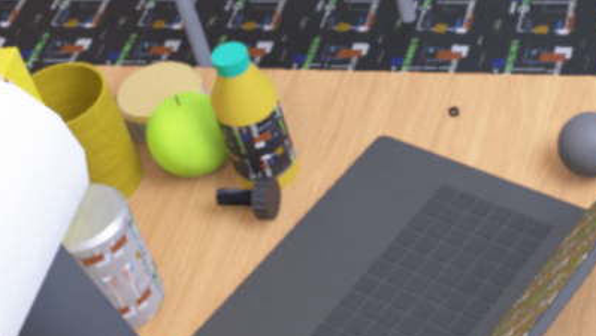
Query: what depth is the bottle at x=251, y=118 at
I need it in centimetres.
Result: 118.0 cm
Query: Which is farther from the spot the photo was taken from, the spot at pixel x=51, y=141 or the spot at pixel x=472, y=332?
Result: the spot at pixel x=472, y=332
Query: Determine whether the spot at pixel x=568, y=263 or the laptop at x=407, y=308 is closer to the camera.
Result: the spot at pixel x=568, y=263
Query: At what distance from the camera does the bolt at x=254, y=197 appear, in centimetres?
Result: 119.2 cm
